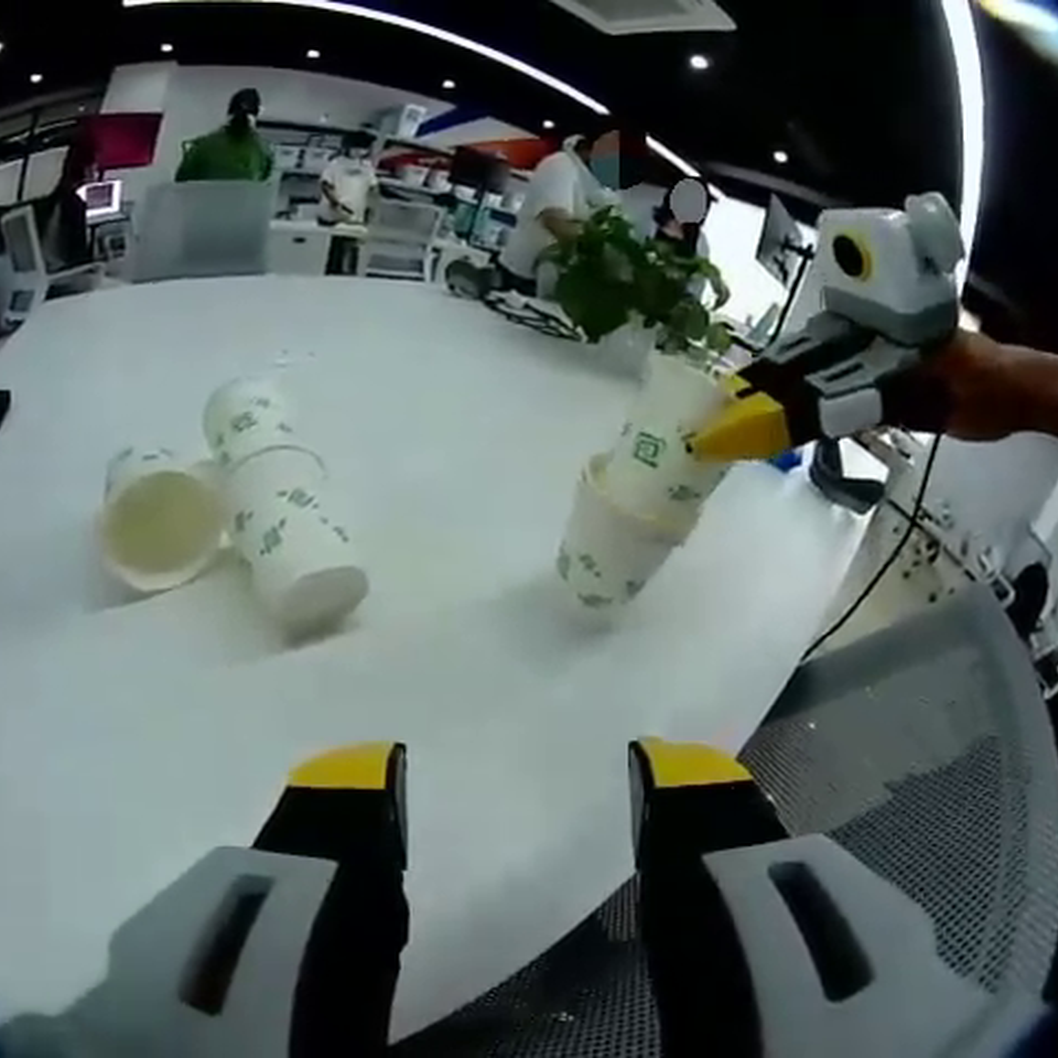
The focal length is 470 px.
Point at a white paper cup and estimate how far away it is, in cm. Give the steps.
Pixel: (616, 549)
Edge pixels: (570, 515), (653, 573)
Span in pixels = sqrt((653 - 570)**2 + (573 - 515)**2) = 101 px
True span ~ 5.9 cm
Distance from the camera = focal length * true span / span in pixels = 470 * 5.9 / 101 = 27.5 cm
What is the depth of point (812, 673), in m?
0.32
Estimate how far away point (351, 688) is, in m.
0.21
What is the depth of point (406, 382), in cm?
52.9
